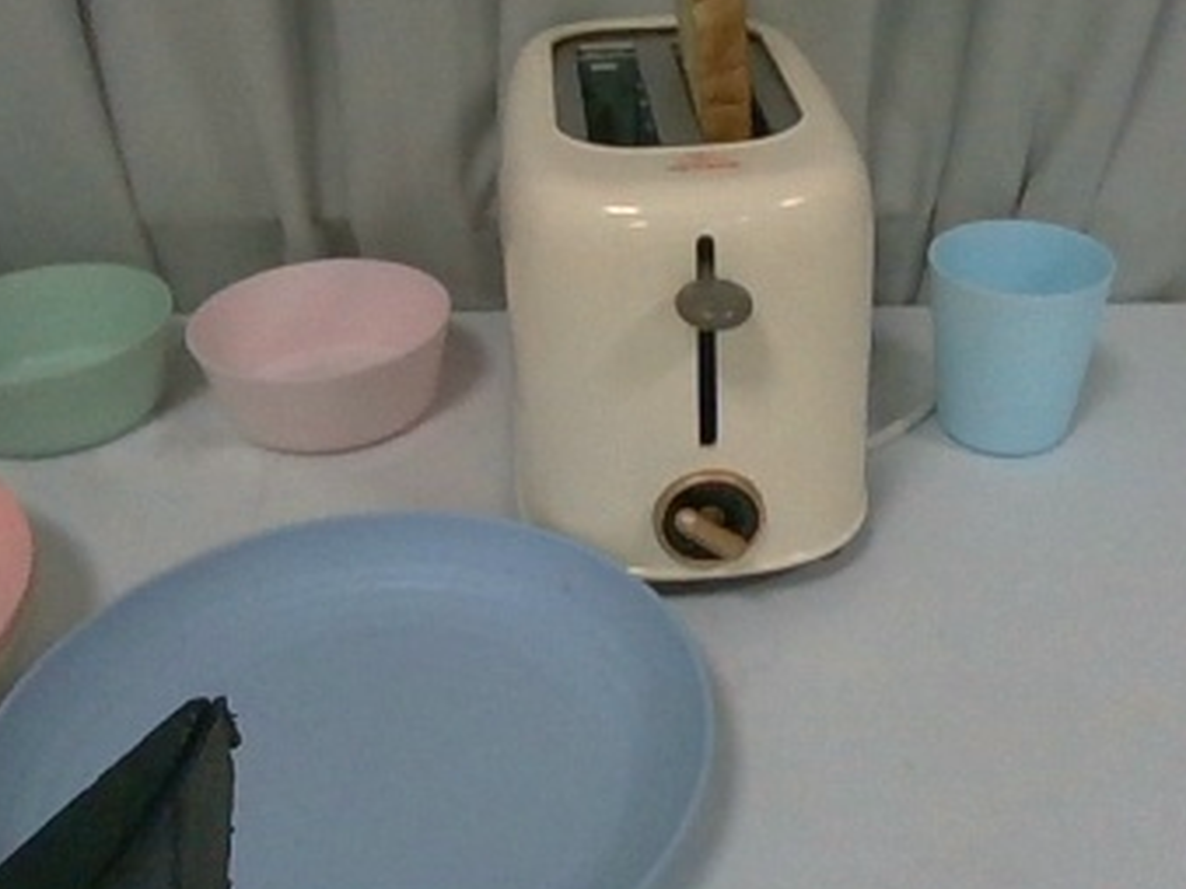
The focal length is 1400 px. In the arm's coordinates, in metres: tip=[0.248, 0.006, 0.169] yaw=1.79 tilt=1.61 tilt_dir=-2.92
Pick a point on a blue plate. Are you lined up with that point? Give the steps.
Blue plate: at (470, 701)
Spot straight below the gripper: below the image
Gap right in the image ≈ -0.072 m
Gap up in the image ≈ 0.295 m
Image right, in the arm's axes = (cos(yaw), sin(yaw)) = (cos(1.79), sin(1.79)) = (-0.217, 0.976)
Image up, in the arm's axes = (-sin(yaw), cos(yaw)) = (-0.976, -0.217)
Move = gap right · image right + gap up · image up = -0.072 · (-0.217, 0.976) + 0.295 · (-0.976, -0.217) = (-0.272, -0.134) m
Target = tip + move = (0.248, 0.006) + (-0.272, -0.134) = (-0.024, -0.128) m
Distance to move = √((-0.272)² + (-0.134)²) = 0.303 m
Lined up (within 0.02 m)? 0.303 ≥ 0.02, so no
